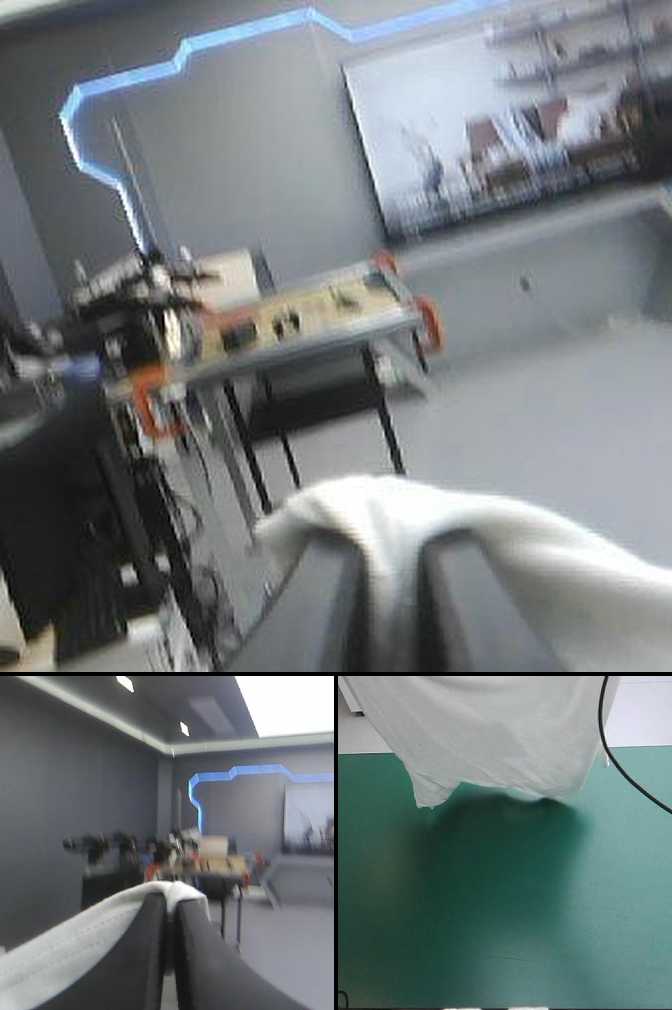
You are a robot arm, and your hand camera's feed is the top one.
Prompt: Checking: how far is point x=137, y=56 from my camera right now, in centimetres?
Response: 573.4 centimetres

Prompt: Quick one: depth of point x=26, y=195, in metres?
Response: 5.966 metres

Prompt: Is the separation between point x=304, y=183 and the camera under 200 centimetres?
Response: no

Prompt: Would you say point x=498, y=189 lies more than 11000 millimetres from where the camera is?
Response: no

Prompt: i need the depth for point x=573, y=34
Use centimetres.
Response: 553.8 centimetres

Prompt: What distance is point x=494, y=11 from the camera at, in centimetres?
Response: 554.1 centimetres

